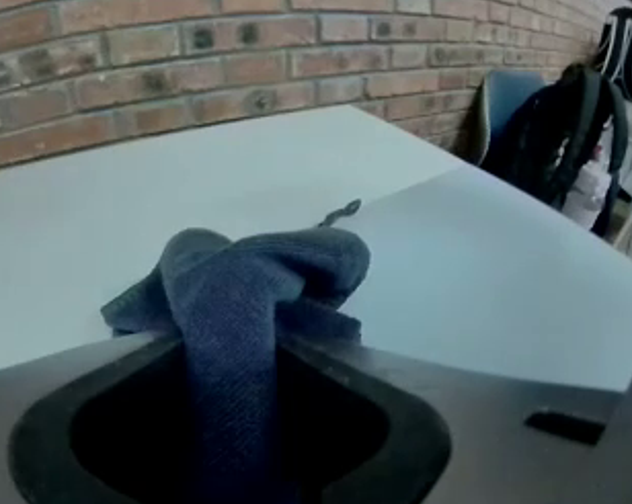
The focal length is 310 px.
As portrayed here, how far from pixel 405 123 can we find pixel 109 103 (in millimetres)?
655

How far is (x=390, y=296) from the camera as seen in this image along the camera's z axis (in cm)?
25.1

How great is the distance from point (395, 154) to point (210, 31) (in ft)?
1.103

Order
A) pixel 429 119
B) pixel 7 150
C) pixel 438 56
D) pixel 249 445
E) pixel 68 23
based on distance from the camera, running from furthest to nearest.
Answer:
pixel 429 119, pixel 438 56, pixel 7 150, pixel 68 23, pixel 249 445

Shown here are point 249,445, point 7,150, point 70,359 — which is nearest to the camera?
point 70,359

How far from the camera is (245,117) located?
19.79 inches

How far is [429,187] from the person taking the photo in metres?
0.377

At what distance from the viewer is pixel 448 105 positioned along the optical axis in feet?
2.549

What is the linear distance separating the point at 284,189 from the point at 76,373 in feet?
1.009

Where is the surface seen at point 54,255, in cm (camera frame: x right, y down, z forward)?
(-24.1, 1.5, 22.7)

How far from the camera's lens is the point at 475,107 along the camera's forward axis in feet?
2.747

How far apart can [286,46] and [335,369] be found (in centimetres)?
53.4

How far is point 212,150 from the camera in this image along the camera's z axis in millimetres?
410

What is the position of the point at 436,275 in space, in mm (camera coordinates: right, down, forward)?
(100, 21, 271)

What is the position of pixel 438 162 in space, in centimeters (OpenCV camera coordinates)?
(17.3, -11.6, 42.8)

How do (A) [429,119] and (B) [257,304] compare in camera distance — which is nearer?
(B) [257,304]

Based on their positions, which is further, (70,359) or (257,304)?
(257,304)

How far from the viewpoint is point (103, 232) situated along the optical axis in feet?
0.850

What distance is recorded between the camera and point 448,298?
10.01 inches

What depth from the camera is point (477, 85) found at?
797mm

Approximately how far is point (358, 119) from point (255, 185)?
0.936 ft

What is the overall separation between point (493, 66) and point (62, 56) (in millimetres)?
1057

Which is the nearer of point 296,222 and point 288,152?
point 296,222
